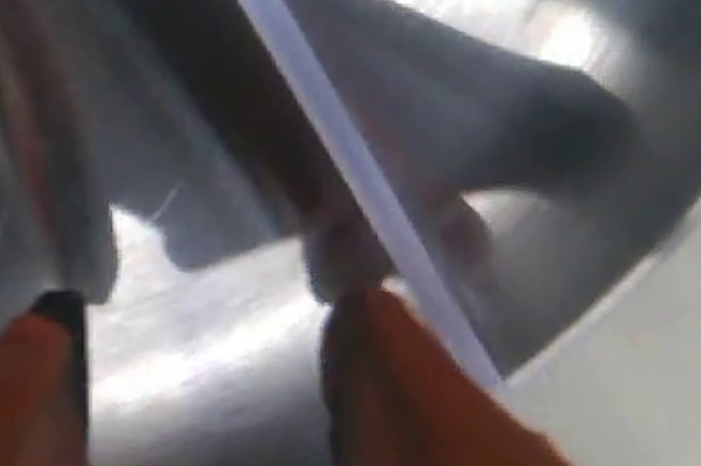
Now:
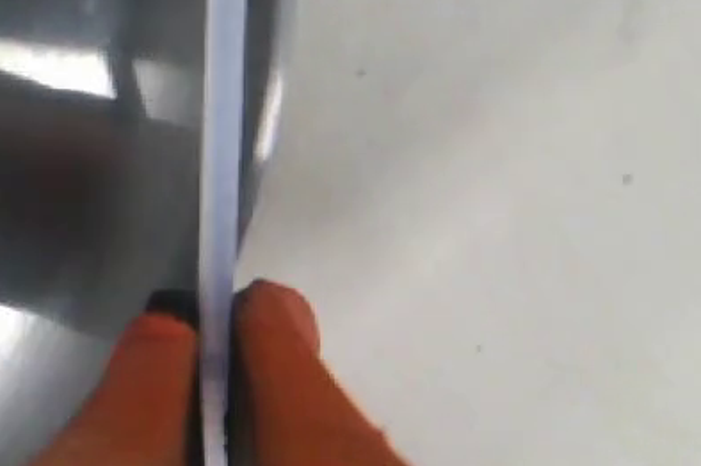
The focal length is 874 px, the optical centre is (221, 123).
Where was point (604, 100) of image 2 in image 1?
out of view
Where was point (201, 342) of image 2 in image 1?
on the gripper
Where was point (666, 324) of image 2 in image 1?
out of view
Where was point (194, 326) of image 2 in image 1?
on the gripper
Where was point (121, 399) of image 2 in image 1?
on the gripper
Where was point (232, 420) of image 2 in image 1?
on the gripper
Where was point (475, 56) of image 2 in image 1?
out of view
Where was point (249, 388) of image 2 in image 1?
on the gripper
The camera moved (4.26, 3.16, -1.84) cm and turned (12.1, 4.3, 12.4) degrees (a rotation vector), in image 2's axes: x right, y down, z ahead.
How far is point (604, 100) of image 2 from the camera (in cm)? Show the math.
Same point in image 1: out of view, so can't triangulate
Depth ~ 17.2 cm
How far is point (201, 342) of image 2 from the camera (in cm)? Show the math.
Same point in image 1: it moves with the camera, so can't triangulate
Depth ~ 10.1 cm
